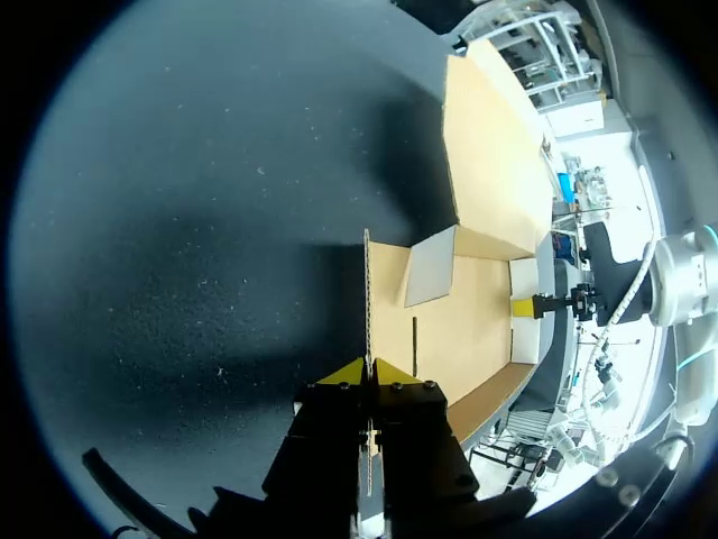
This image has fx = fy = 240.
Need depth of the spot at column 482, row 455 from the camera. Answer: Around 1.496 m.
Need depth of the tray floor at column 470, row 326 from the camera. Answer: Around 0.204 m.
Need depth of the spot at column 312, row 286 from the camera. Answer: Around 0.117 m.
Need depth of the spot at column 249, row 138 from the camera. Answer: Around 0.096 m.
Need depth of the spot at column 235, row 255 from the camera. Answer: Around 0.094 m.
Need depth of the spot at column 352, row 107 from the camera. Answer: Around 0.136 m.
